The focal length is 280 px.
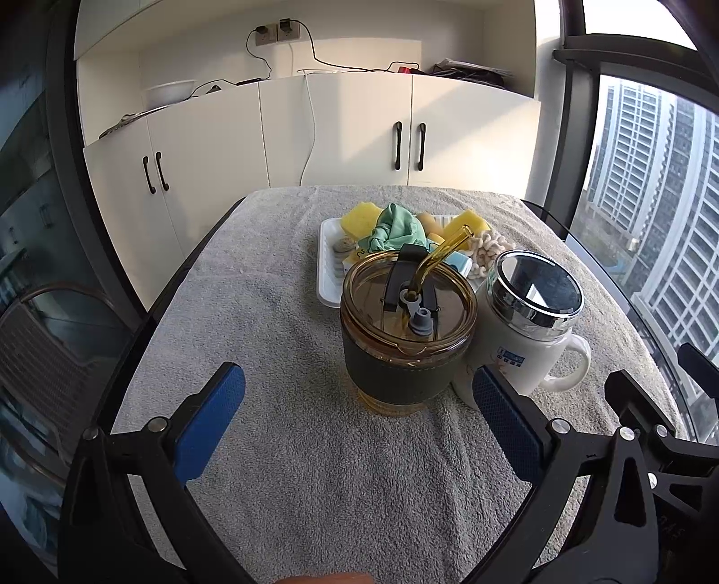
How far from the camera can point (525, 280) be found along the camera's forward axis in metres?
0.161

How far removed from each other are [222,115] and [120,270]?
82.6 centimetres

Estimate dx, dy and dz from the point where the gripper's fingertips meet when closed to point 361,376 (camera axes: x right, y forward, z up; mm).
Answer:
(3, 46, -24)

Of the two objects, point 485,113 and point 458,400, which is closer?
point 458,400

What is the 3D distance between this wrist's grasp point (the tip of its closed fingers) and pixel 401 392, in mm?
59

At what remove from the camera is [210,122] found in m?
0.577

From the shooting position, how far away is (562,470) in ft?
0.147

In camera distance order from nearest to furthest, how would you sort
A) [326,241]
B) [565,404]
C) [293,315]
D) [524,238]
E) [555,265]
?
[555,265] → [565,404] → [293,315] → [326,241] → [524,238]

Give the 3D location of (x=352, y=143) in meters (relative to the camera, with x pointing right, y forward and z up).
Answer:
(-0.011, 0.642, 0.368)

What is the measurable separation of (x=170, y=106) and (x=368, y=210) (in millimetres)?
711

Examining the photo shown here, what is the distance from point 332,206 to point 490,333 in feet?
1.424

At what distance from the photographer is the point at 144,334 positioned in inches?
10.92

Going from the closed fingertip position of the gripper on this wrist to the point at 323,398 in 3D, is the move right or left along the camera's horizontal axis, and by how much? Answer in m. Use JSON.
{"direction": "left", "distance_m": 0.029}

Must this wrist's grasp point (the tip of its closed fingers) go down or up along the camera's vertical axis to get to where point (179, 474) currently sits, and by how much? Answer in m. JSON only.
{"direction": "down", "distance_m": 0.018}

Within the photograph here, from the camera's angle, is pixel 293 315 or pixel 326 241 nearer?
pixel 293 315

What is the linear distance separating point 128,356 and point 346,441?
0.925 feet

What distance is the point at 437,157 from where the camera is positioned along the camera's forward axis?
0.661 m

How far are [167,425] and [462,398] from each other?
0.725ft

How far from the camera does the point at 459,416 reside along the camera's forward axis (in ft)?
0.680

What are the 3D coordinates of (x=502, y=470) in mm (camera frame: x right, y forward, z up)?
(116, 164, -147)

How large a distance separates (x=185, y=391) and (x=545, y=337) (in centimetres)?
30.7

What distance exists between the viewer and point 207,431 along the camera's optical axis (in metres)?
0.074

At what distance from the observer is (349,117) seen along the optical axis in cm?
59.7

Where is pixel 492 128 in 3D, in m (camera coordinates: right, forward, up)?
(0.365, 0.594, 0.428)

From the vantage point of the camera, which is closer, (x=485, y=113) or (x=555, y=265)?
(x=555, y=265)

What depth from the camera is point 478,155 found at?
25.53 inches

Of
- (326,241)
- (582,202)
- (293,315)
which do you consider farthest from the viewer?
(582,202)
